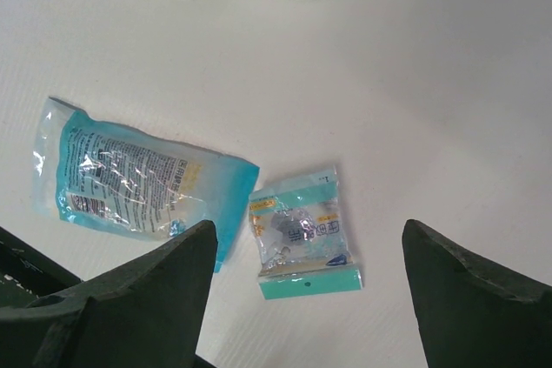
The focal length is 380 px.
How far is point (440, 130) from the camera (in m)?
0.248
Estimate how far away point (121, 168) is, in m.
0.274
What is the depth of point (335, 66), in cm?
24.8
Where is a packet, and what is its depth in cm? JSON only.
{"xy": [127, 184], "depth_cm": 27.6}
